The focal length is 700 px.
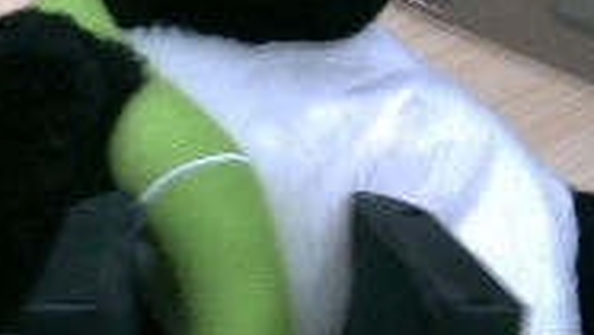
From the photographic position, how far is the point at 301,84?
4.96 inches

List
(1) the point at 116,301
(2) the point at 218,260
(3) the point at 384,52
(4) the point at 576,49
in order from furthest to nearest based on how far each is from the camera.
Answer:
1. (4) the point at 576,49
2. (3) the point at 384,52
3. (2) the point at 218,260
4. (1) the point at 116,301

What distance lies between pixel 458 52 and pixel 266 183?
0.535ft

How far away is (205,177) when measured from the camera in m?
0.102

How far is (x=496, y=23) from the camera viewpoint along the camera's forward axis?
0.267m

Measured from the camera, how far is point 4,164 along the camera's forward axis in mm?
105

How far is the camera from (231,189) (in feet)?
0.335

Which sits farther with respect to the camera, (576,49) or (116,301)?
(576,49)

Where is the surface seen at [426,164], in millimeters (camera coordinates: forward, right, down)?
(116, 20, 0)

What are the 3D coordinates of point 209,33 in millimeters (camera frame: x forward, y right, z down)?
(146, -19, -28)

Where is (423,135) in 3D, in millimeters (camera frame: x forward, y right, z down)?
(119, 20, -5)

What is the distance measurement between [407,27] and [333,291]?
0.550 ft

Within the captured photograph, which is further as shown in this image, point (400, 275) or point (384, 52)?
point (384, 52)

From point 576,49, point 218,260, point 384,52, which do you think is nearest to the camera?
point 218,260

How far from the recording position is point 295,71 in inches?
5.31

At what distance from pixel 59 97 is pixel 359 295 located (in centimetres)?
5.5

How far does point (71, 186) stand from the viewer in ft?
0.349

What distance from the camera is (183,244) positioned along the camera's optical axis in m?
0.098

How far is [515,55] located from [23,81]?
0.198 metres

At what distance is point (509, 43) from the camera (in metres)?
0.264

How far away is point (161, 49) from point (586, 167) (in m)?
0.162
